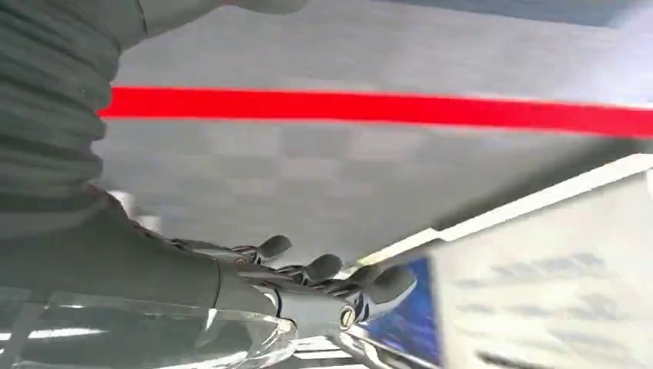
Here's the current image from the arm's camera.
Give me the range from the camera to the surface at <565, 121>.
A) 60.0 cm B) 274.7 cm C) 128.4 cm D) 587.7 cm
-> A
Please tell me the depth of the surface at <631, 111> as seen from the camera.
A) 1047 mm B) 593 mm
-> B
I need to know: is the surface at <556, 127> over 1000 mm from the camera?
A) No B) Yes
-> A
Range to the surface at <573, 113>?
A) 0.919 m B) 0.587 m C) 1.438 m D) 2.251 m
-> B
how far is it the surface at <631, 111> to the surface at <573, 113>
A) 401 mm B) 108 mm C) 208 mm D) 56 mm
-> B
